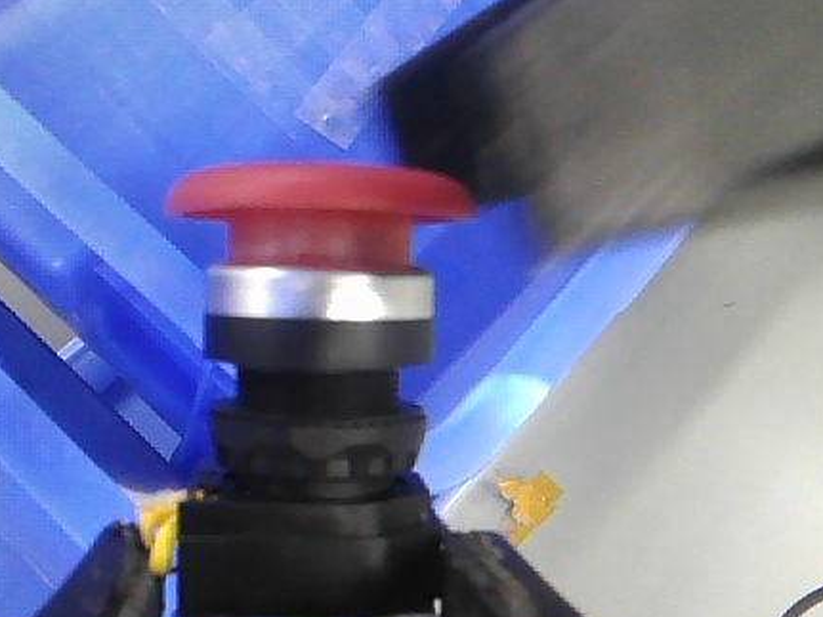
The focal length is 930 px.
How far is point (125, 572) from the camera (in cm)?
10.5
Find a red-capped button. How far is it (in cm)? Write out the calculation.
Position in the image: (306, 214)
Endpoints: (166, 207), (430, 221)
Apparent size = sqrt((430 - 166)^2 + (221 - 207)^2) = 264 px
True size: about 3.1 cm
Depth = focal length * true size / apparent size = 930 * 3.1 / 264 = 10.9 cm
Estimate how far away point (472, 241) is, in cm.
44.5
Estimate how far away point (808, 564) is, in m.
1.26
